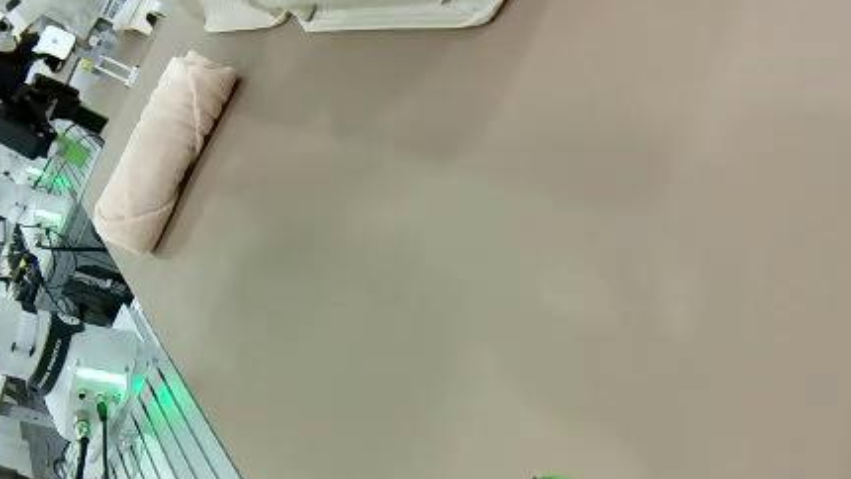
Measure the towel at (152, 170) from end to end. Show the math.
Physical span ≈ 21.3 cm
Opposite edges: (116, 244), (207, 59)
Apparent span = √((207 - 116)² + (244 - 59)²) = 206 px
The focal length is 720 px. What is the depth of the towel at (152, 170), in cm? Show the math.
Depth = focal length · physical span / apparent span = 720 · 21.3 / 206 = 74.4 cm
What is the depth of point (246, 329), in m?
0.52
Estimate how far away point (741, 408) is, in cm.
21.7
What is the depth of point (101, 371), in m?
1.04
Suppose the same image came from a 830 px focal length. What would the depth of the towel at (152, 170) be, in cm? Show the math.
Depth = focal length · physical span / apparent span = 830 · 21.3 / 206 = 85.8 cm
